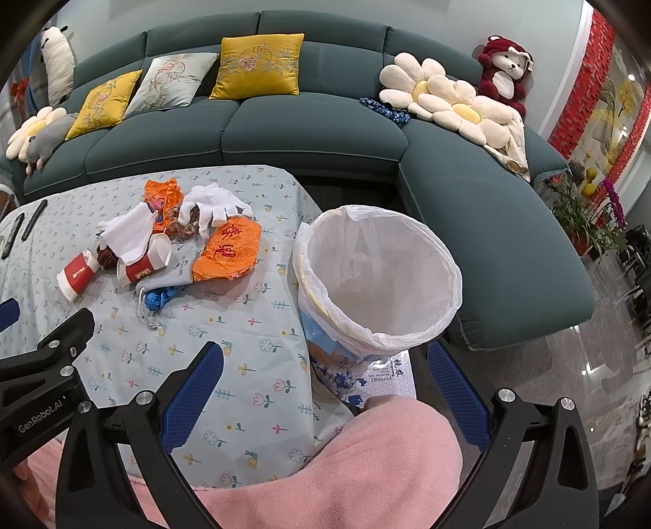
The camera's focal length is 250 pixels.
### Is a lined bin in the frame? (yes/no)
Yes

### Estimate the distance between the camera and the spot at pixel (459,337). No need to be exact.
Roughly 51 centimeters

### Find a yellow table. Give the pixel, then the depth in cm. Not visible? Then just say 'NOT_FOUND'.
NOT_FOUND

